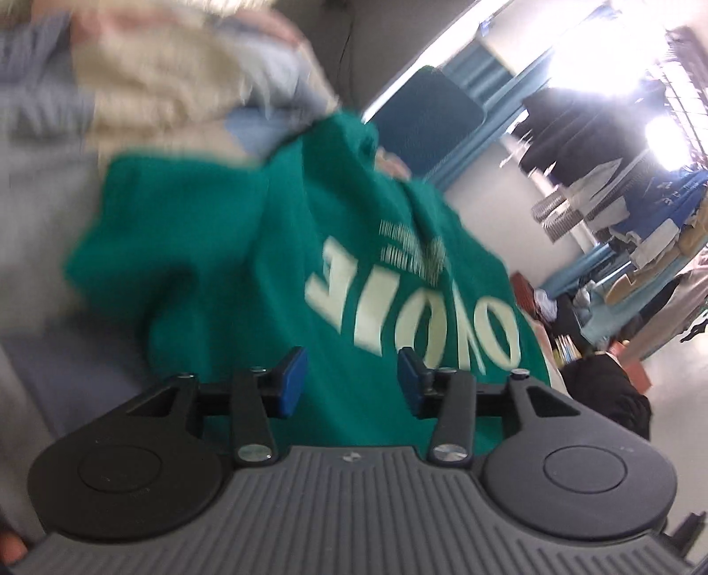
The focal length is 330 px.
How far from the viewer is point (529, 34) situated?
1.486 meters

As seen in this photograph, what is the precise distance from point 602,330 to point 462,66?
6.067 ft

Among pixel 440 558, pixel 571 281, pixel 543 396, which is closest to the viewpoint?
pixel 440 558

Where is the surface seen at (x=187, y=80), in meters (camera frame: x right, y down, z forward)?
(-0.222, -0.272, 0.346)

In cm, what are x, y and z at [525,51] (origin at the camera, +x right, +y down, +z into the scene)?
(113.2, -151.4, 156.9)

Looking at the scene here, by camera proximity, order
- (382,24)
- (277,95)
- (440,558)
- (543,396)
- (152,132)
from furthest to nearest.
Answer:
(382,24)
(277,95)
(152,132)
(543,396)
(440,558)

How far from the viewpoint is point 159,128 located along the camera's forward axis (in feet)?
1.009

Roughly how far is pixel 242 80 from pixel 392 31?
1.096m

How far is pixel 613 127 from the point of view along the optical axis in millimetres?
960

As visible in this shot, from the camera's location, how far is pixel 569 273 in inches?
86.18

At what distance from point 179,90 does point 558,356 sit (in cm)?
215.1

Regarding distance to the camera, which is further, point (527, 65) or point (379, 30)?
point (527, 65)

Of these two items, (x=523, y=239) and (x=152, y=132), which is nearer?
(x=152, y=132)

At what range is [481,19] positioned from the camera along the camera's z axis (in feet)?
4.272

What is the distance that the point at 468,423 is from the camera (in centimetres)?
7.1

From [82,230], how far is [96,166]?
0.084m

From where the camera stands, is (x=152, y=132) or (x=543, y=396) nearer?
(x=543, y=396)

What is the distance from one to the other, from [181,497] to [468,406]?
7.0 centimetres

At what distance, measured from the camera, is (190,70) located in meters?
0.346

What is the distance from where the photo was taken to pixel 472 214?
2.364m

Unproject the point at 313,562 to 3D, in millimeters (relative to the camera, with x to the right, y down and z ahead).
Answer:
(-6, 40, 35)

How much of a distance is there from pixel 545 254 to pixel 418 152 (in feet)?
5.233

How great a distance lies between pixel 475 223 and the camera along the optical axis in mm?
2389
